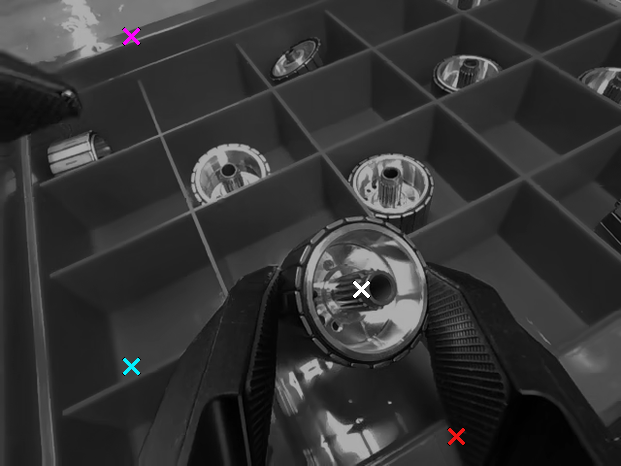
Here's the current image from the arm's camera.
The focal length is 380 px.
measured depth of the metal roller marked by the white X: 0.09 m
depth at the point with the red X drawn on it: 0.08 m
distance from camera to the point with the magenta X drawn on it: 0.18 m
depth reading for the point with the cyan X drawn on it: 0.14 m
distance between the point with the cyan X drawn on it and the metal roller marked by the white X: 0.10 m
